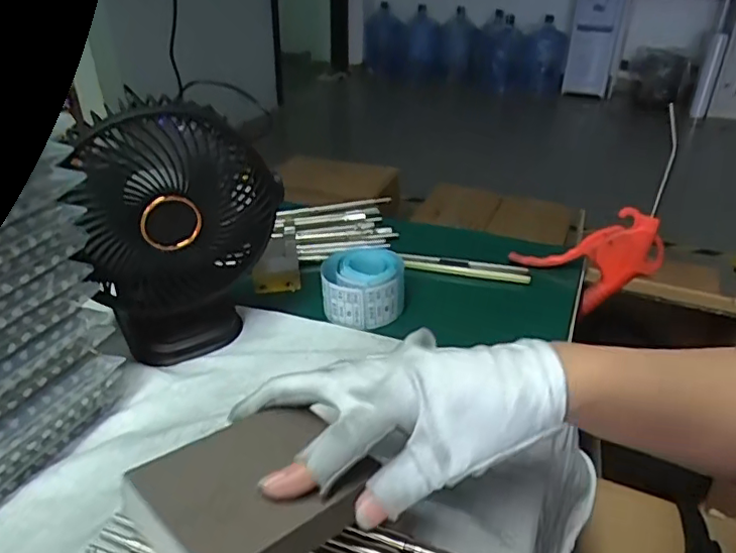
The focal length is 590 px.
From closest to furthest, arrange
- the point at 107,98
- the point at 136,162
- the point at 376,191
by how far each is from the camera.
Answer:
the point at 136,162 < the point at 107,98 < the point at 376,191

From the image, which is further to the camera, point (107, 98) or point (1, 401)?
point (107, 98)

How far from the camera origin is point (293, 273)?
52.1 cm

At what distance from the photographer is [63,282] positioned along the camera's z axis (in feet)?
1.113

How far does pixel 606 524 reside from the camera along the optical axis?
0.530 meters

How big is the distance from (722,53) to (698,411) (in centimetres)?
219.2

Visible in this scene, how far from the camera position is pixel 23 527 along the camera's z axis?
1.075ft

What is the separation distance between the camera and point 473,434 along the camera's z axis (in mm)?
263

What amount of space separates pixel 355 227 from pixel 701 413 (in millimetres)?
387

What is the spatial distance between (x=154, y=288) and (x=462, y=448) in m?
0.259

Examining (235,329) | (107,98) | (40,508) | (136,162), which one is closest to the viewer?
(40,508)

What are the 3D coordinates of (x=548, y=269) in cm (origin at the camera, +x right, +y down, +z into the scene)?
(16.5, -0.6, 53.4)

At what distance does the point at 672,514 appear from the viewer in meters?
0.528

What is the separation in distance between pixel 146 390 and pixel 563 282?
0.362 m

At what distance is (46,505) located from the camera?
0.338 meters

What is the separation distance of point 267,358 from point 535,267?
263 millimetres

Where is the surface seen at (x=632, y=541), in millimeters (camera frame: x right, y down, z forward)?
(236, 236, 521)

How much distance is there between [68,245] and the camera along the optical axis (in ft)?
1.101

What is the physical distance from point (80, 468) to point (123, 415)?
1.79 inches

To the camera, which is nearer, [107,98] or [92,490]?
[92,490]

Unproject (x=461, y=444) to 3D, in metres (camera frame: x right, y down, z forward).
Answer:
(0.042, 0.076, 0.264)

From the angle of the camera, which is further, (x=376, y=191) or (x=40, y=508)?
(x=376, y=191)

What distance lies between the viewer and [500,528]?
31.5 cm
